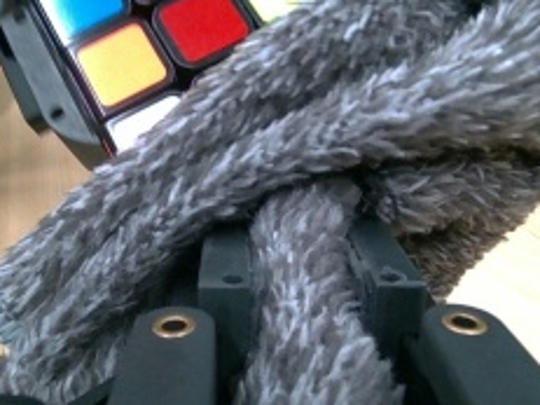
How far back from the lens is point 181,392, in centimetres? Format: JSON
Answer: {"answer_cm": 5.6}
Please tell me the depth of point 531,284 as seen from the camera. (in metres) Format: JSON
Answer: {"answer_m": 0.245}
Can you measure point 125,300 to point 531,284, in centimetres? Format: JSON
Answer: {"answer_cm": 22.1}
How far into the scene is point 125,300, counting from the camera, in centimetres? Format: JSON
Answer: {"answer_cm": 8.0}
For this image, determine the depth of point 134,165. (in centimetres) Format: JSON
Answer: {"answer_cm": 7.9}
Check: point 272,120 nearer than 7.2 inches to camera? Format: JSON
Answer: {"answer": true}
